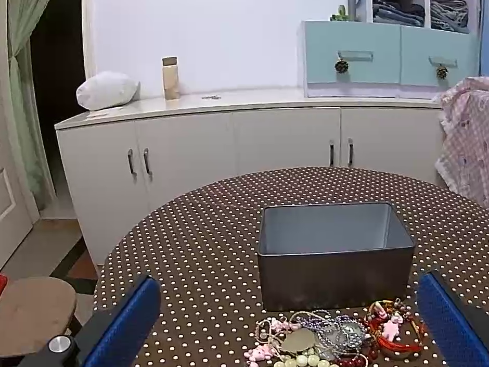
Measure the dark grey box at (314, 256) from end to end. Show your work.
Physical span ≈ 13.8 cm
Edge pixels: (257, 259), (413, 253)
Span in the image = √((413 - 257)² + (259 - 253)²) = 156 px
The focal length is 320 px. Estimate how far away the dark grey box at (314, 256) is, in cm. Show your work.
Depth = focal length × physical span / span in the image = 320 × 13.8 / 156 = 28.3 cm
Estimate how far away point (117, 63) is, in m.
1.40
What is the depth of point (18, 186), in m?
1.62
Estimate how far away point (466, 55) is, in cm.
108.7
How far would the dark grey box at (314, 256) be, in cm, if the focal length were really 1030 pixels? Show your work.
Depth = focal length × physical span / span in the image = 1030 × 13.8 / 156 = 91.1 cm
